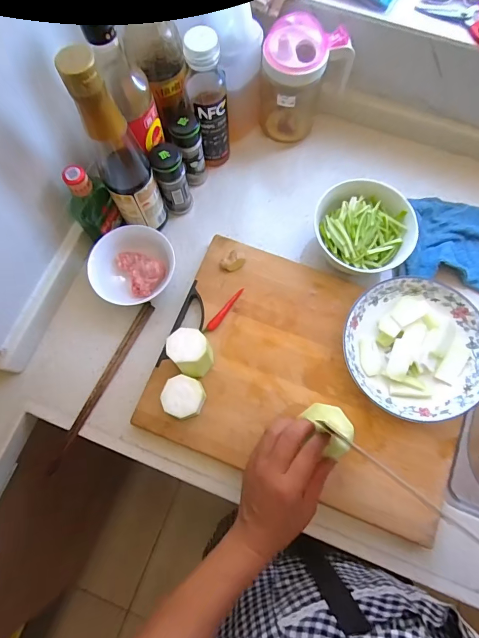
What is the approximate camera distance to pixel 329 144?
0.600 m

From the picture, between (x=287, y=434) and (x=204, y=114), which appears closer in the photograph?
(x=287, y=434)

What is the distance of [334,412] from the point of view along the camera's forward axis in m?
0.417

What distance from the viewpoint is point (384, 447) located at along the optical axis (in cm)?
46.4

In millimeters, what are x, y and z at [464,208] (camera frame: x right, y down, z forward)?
(325, -160, 556)

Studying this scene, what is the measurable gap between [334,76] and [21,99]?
397 millimetres

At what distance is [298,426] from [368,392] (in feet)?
0.399

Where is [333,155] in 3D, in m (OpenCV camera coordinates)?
(0.147, -0.256, 0.602)

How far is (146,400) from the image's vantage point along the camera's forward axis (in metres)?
0.478

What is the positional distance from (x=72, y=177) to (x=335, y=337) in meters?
0.370

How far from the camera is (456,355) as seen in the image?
0.476 m

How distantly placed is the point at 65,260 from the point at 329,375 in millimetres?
379

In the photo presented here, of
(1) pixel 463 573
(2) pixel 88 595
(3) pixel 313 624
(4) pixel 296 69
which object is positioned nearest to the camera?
(3) pixel 313 624

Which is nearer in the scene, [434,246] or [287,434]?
[287,434]

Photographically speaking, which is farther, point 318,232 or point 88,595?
point 88,595

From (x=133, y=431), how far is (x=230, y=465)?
0.423 feet

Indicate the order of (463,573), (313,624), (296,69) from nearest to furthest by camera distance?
1. (313,624)
2. (463,573)
3. (296,69)

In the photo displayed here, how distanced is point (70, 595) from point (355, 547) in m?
0.967

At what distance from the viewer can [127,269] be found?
0.521 metres

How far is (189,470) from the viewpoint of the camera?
47.3 centimetres

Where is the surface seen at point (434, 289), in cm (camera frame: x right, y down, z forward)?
(24.6, -3.7, 48.6)

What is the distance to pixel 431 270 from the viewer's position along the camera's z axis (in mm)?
515

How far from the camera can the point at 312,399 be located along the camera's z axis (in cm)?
47.6
